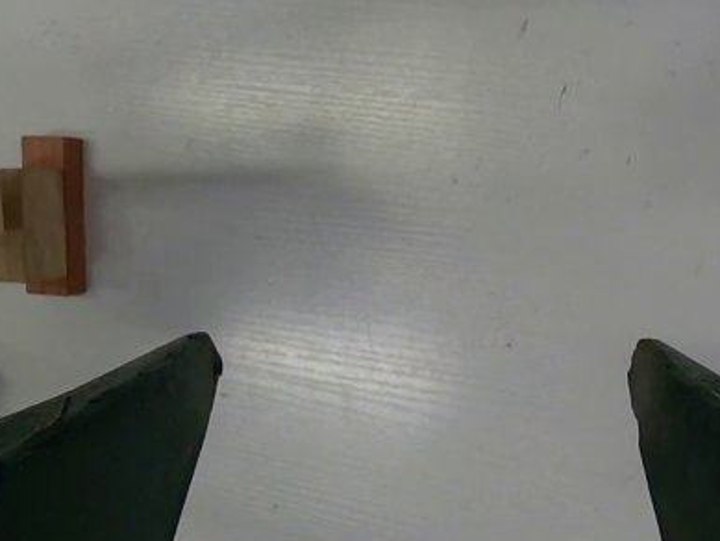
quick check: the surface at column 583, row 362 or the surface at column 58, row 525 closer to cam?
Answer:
surface at column 58, row 525
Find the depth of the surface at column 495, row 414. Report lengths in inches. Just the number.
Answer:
14.2
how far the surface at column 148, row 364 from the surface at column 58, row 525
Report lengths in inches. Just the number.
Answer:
1.4
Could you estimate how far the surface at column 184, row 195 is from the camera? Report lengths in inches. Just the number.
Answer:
16.2
